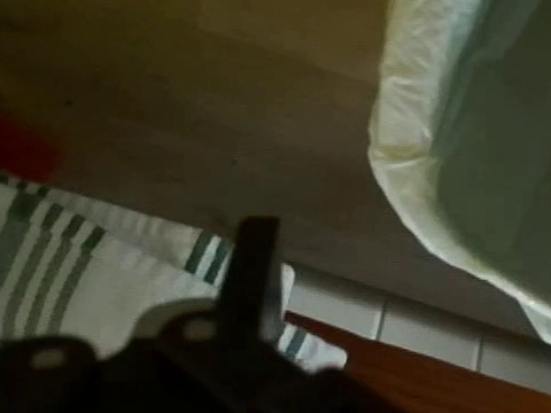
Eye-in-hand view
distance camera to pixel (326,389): 96mm
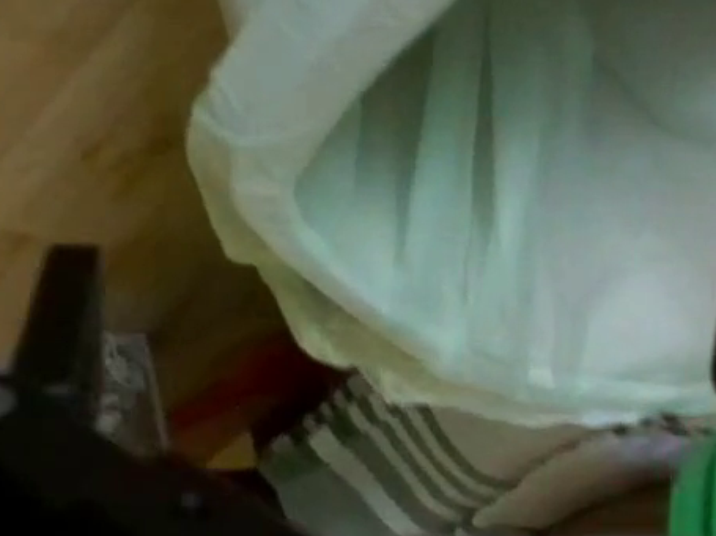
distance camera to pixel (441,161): 298mm
